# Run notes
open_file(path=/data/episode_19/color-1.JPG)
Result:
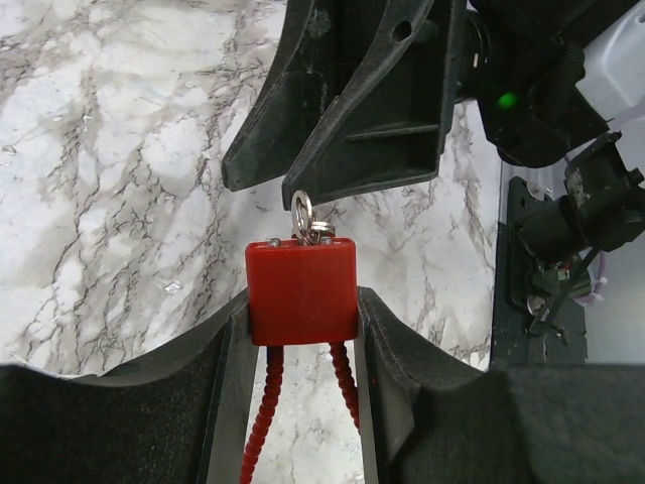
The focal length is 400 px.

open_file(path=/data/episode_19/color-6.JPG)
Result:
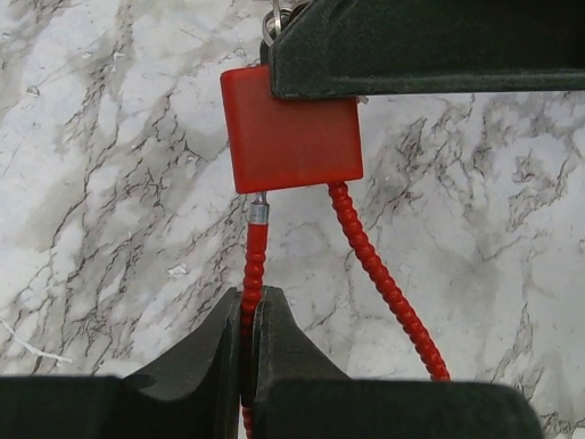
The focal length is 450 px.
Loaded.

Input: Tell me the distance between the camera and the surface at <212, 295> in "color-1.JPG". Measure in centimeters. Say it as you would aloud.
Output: twenty-eight centimetres
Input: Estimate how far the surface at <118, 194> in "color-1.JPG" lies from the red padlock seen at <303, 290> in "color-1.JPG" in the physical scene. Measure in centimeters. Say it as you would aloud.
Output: twenty-three centimetres
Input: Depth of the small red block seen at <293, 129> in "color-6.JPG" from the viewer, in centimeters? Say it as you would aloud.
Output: eleven centimetres
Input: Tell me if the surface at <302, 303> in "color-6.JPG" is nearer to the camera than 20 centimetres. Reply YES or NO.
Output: NO
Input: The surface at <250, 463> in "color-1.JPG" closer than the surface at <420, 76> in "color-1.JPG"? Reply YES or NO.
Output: YES
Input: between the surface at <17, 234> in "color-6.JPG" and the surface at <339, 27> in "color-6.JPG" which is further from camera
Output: the surface at <17, 234> in "color-6.JPG"
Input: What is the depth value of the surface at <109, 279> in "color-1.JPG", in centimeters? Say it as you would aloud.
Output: twenty-six centimetres
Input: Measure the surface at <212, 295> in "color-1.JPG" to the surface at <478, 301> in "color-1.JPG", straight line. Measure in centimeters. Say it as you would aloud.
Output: twenty-six centimetres
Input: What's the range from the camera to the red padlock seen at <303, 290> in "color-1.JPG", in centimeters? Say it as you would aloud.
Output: twelve centimetres
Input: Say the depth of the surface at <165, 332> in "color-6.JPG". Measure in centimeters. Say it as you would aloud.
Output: twenty-four centimetres
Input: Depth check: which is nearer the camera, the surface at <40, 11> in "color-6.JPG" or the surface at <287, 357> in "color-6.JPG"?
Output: the surface at <287, 357> in "color-6.JPG"
